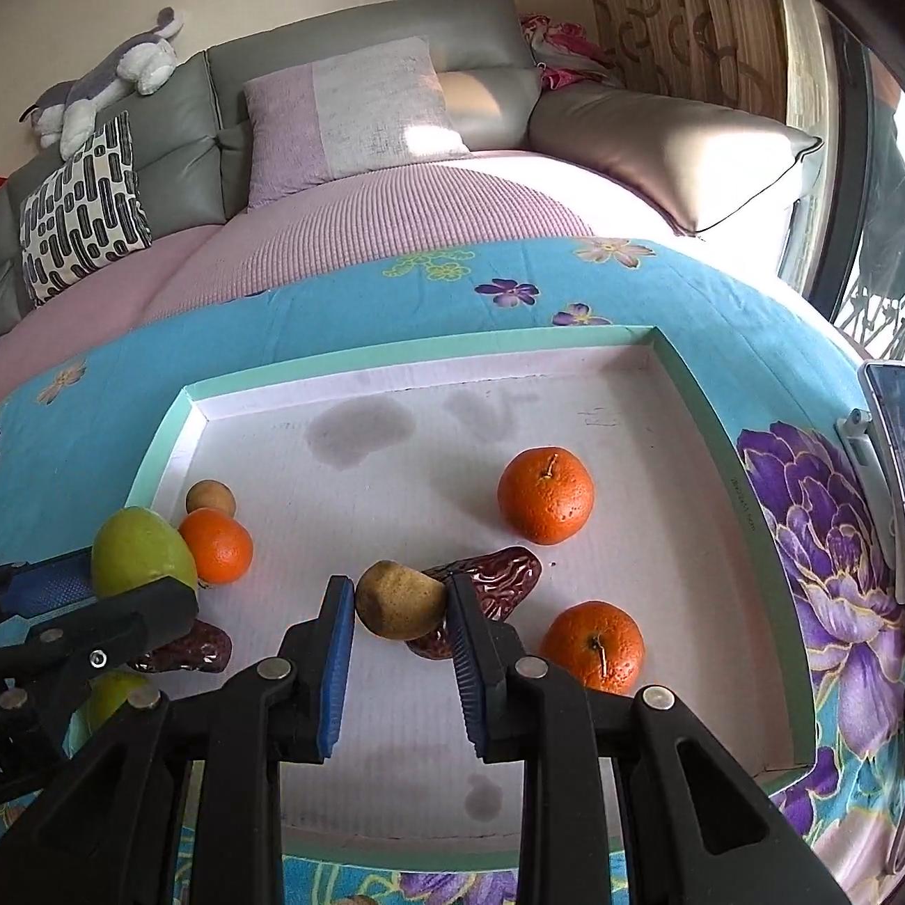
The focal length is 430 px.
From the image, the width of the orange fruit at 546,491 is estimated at 1.4 inches.
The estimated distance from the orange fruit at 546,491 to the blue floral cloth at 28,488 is 15.9 inches.
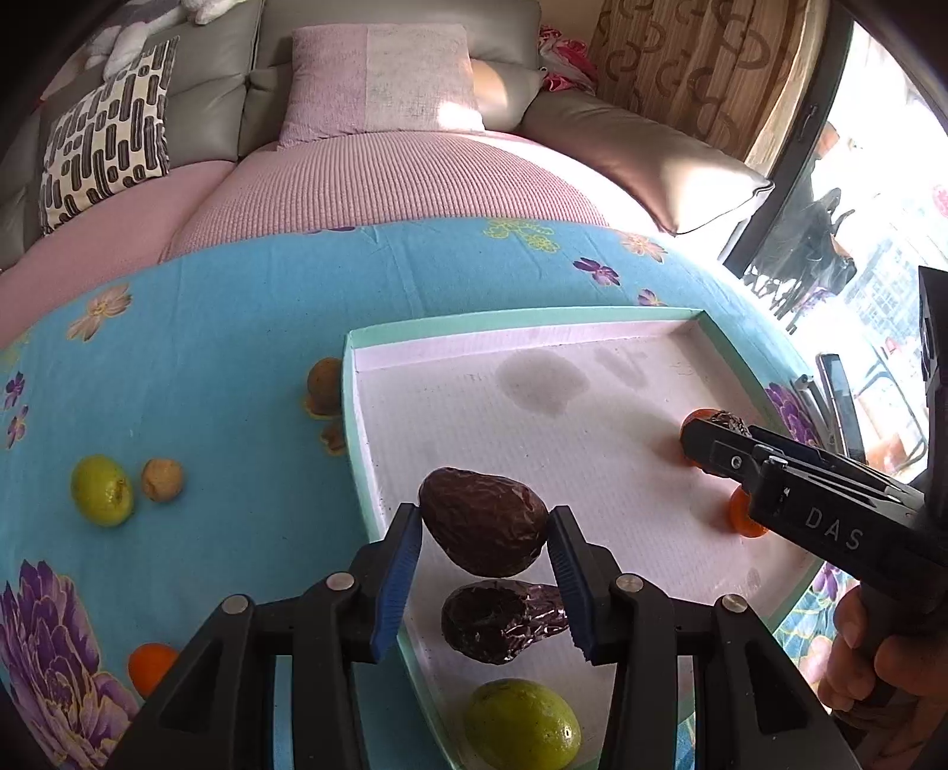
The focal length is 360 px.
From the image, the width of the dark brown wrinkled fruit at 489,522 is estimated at 1.6 inches.
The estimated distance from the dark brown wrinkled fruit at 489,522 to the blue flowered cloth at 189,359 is 8.7 inches.
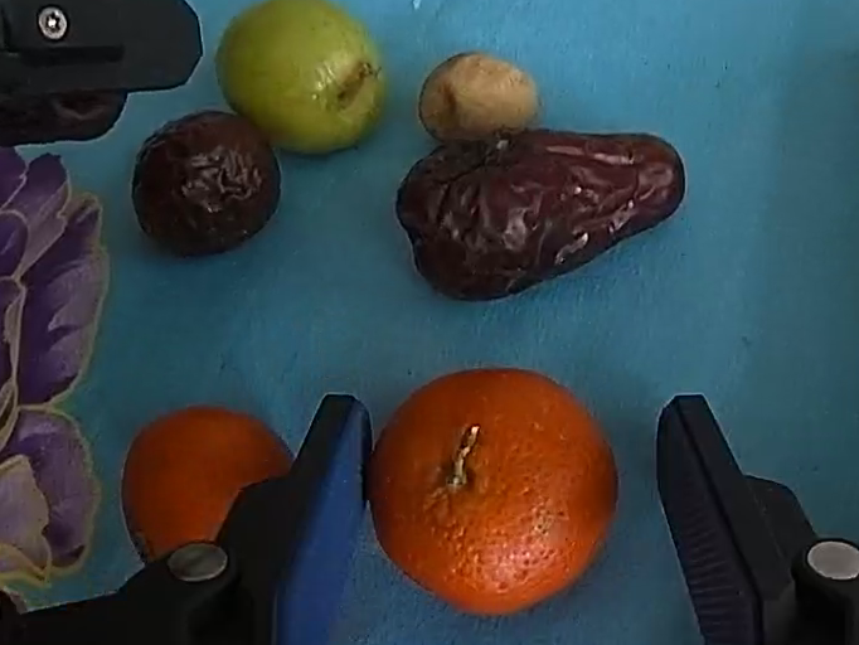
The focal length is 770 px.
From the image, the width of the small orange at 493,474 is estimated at 1.4 inches.
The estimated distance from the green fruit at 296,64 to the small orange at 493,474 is 4.2 inches.
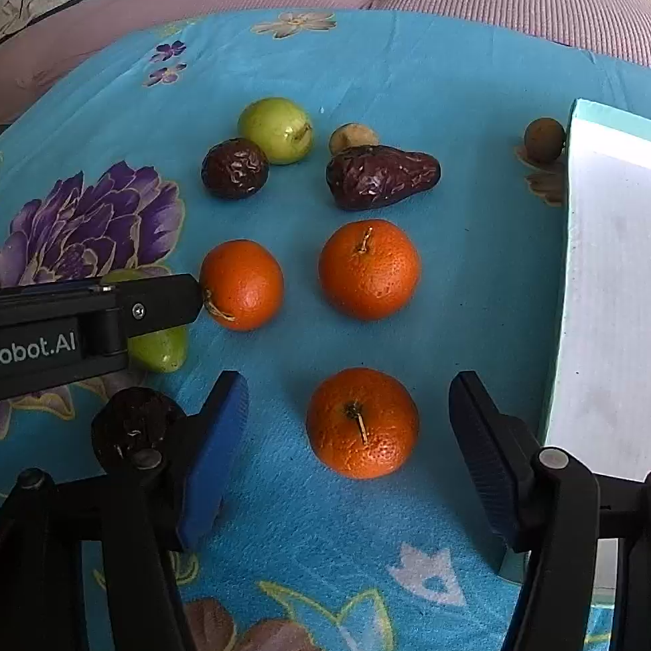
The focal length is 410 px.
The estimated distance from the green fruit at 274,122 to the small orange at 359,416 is 6.3 inches.
